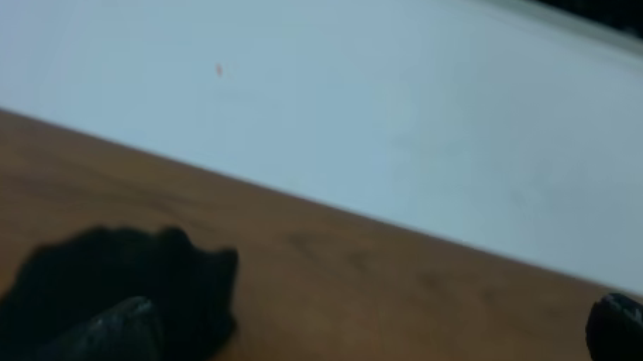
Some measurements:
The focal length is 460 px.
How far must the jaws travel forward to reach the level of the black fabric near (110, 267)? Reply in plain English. 284 mm ahead.
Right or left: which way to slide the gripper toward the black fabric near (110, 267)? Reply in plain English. That's left.
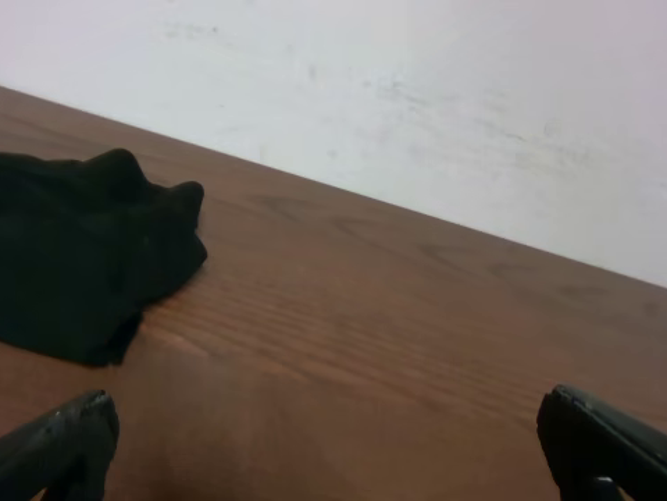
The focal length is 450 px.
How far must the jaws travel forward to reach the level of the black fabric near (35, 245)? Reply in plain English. 186 mm ahead.
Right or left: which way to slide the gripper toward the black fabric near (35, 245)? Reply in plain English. That's left.
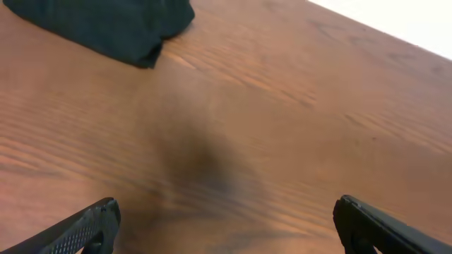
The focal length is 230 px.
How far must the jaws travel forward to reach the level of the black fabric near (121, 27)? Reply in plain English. 226 mm ahead.
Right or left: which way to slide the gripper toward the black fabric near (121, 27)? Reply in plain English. That's left.
